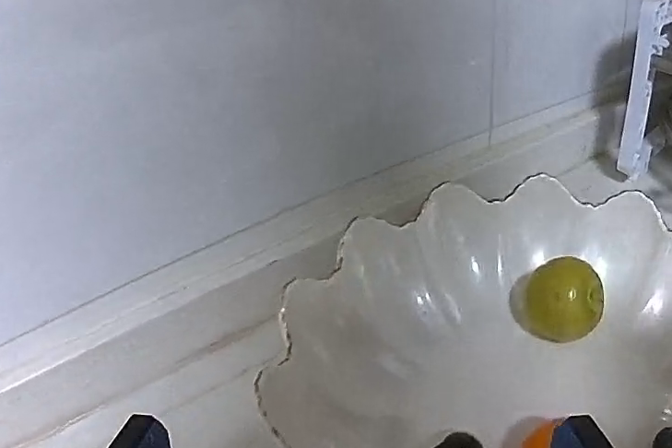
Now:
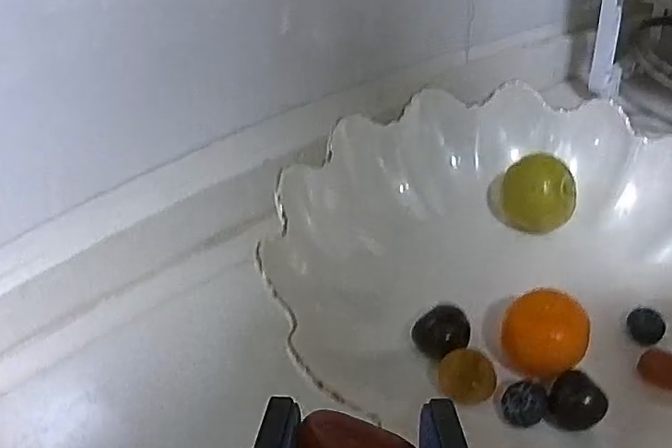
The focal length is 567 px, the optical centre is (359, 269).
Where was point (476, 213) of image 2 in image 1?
[497, 322]
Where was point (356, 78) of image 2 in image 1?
[370, 169]
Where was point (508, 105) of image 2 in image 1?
[532, 202]
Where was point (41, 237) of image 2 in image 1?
[34, 340]
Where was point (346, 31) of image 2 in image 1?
[359, 120]
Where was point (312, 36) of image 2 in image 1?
[322, 126]
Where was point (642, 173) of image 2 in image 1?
out of view
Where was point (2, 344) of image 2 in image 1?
out of view
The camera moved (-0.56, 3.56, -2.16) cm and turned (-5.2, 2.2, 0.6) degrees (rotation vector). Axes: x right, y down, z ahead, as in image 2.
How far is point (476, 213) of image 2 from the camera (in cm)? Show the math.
Same point in image 1: (497, 322)
Lens distortion: small
Corrected for the turn = (497, 322) rotated by (5.2, -2.2, -0.6) degrees = (474, 269)
Disparity in y = 269 - 213 = 56 px
Pixels from centre = 269 - 269 = 0 px
Depth = (focal length · move down - pixels from centre · move ahead) / disparity = (567 · 3.56 - 0 · (-2.16)) / 56 = (2018.52 - 0) / 56 = 2018.52 / 56 = 36.0 cm
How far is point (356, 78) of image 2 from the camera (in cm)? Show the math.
Same point in image 1: (370, 169)
Lens distortion: too large to triangulate
Depth by eye ≈ 38.6 cm
